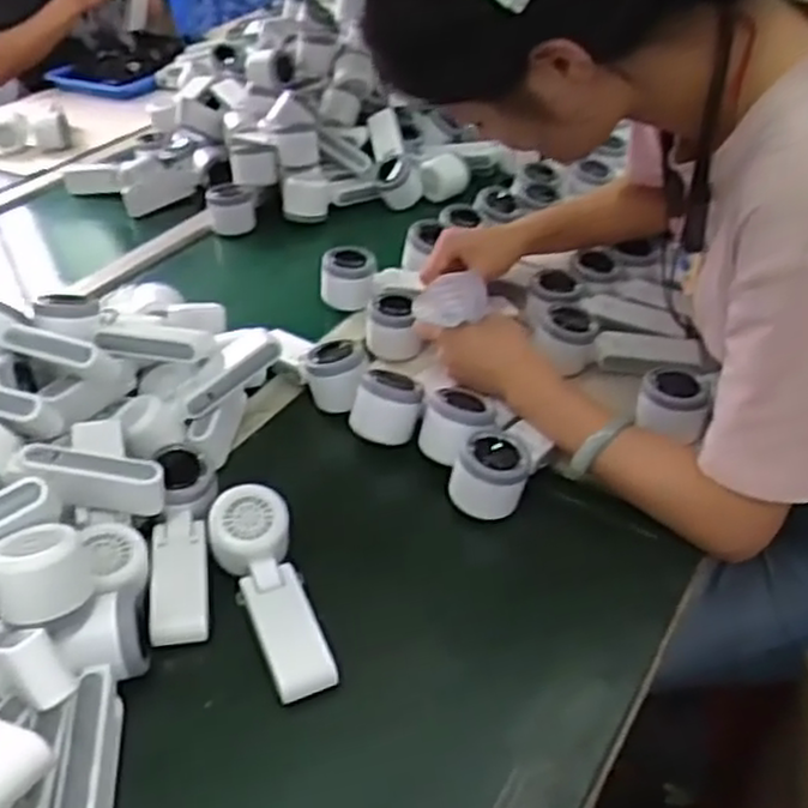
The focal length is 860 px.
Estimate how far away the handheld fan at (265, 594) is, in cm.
61.9
